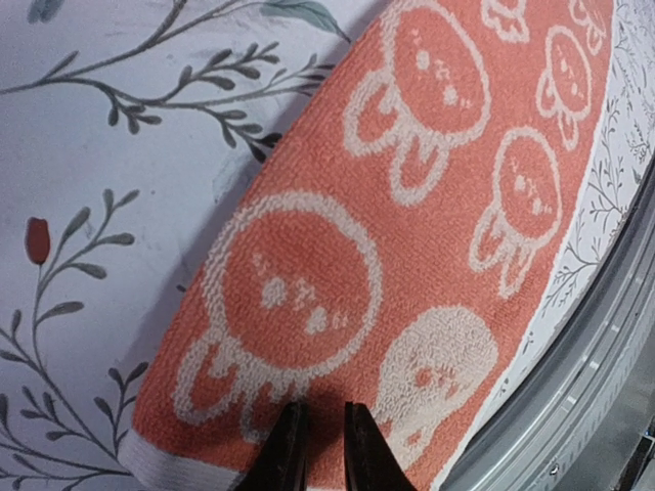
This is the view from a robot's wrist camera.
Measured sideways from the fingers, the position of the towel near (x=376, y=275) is 0.014 m to the right.
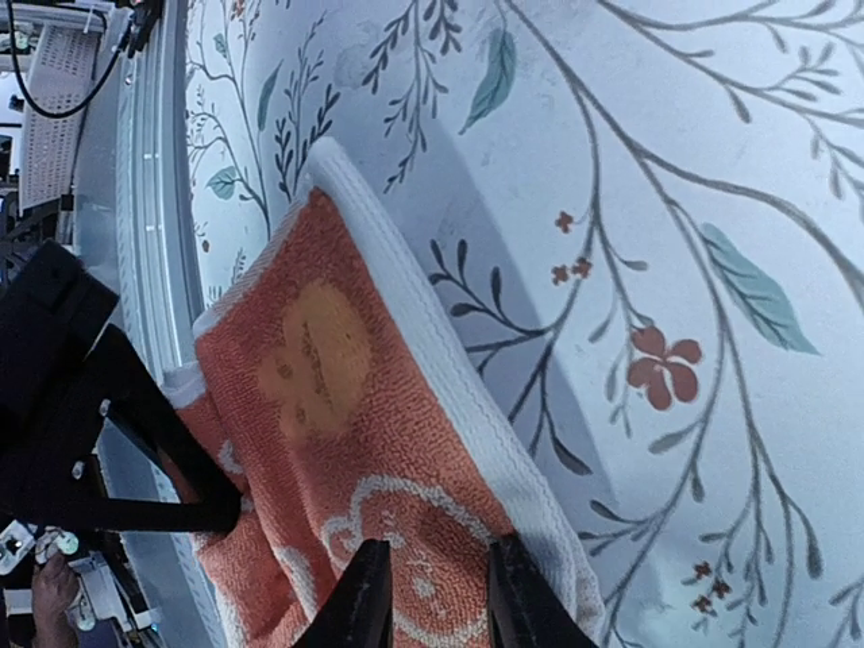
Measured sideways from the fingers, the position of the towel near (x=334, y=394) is 0.027 m to the left.
